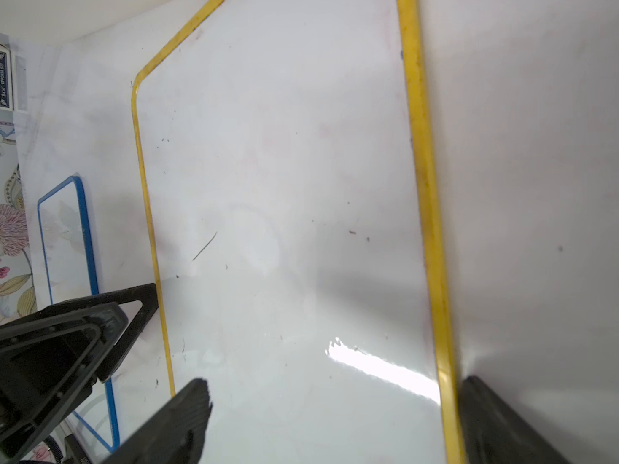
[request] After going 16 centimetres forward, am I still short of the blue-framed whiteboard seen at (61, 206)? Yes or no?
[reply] Yes.
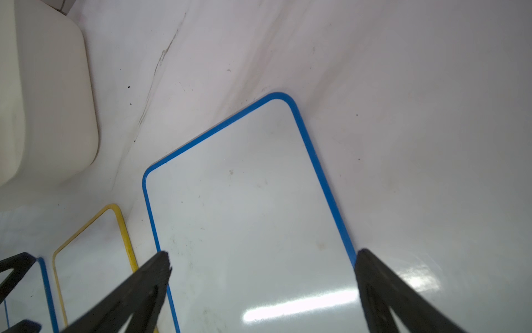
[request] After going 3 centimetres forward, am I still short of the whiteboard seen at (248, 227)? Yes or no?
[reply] Yes.
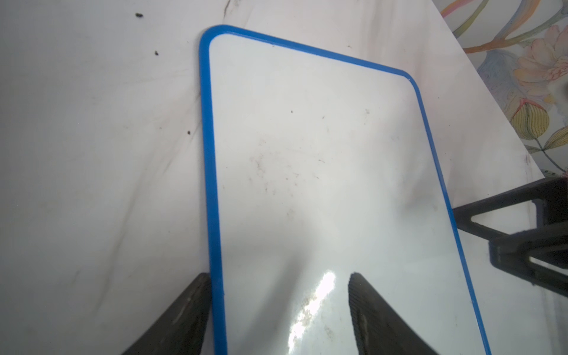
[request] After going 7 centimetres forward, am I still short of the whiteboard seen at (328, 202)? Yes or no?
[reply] No.
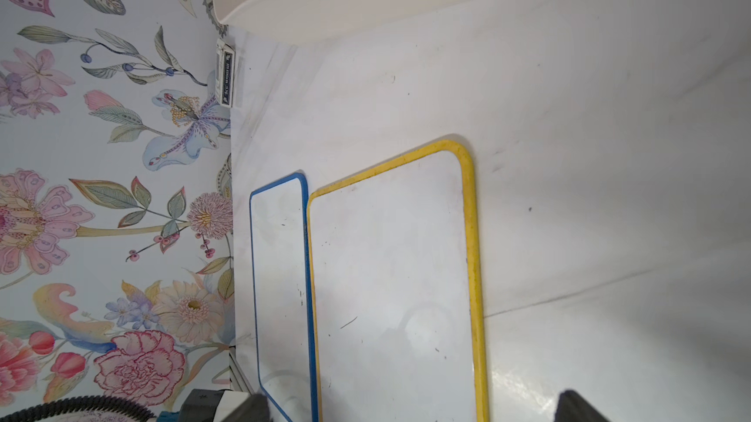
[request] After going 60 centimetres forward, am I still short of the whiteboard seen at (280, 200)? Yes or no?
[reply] No.
